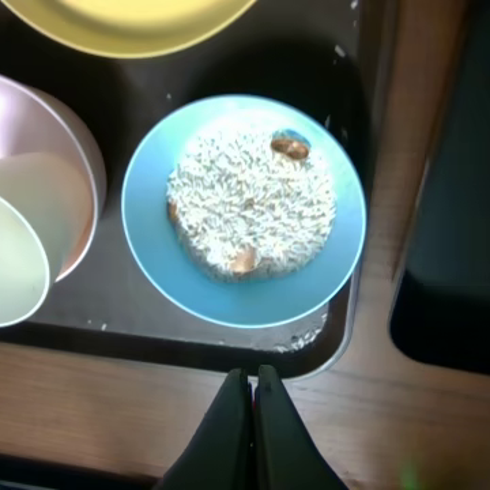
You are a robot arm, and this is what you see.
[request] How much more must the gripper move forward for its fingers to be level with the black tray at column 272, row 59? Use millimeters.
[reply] Roughly 173 millimetres.
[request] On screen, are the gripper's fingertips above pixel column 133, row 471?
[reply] Yes.
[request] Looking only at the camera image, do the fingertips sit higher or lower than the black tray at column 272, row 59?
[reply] Lower.
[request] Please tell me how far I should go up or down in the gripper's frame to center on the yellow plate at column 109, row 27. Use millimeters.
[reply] Up 78 millimetres.
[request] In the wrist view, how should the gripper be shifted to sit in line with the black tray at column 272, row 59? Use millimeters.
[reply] Right 12 millimetres and up 63 millimetres.
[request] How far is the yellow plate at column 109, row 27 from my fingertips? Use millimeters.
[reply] Roughly 208 millimetres.
